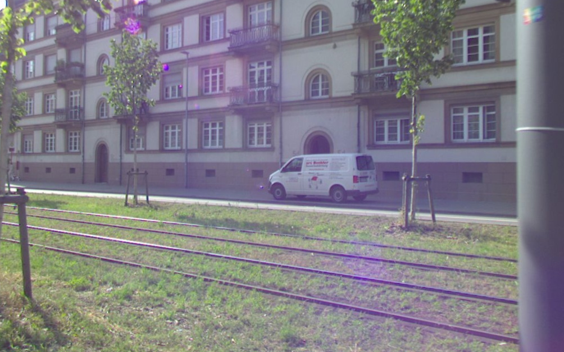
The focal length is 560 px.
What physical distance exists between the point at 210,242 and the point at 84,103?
32106mm

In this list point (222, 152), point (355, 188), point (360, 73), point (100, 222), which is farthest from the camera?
point (222, 152)

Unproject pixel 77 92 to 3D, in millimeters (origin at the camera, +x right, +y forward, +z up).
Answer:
(-15507, 40866, 6129)

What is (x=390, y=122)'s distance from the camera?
26.4 meters

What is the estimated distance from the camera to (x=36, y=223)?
1747 cm

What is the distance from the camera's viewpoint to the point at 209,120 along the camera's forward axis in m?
33.1

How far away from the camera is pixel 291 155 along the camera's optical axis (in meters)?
29.5

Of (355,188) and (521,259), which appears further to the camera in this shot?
(355,188)

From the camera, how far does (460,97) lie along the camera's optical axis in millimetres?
24173

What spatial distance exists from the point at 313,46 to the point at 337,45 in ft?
4.47

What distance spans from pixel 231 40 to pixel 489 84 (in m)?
14.5

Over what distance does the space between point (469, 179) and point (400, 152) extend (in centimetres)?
312

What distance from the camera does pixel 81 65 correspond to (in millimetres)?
41413

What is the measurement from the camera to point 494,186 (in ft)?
76.9

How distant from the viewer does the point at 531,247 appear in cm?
1149

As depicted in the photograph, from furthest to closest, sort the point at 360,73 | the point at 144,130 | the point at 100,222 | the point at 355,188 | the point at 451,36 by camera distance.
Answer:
the point at 144,130
the point at 360,73
the point at 355,188
the point at 100,222
the point at 451,36

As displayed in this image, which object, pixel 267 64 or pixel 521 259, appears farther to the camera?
pixel 267 64

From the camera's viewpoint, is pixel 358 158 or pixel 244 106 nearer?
pixel 358 158

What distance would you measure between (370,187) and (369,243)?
11018 millimetres

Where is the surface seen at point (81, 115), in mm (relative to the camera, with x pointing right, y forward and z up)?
(-15334, 41380, 4492)

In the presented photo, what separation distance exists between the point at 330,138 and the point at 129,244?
17.0 m

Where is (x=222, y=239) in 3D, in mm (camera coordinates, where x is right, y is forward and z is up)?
(-1411, 13086, -1435)

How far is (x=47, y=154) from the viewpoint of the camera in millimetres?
45207
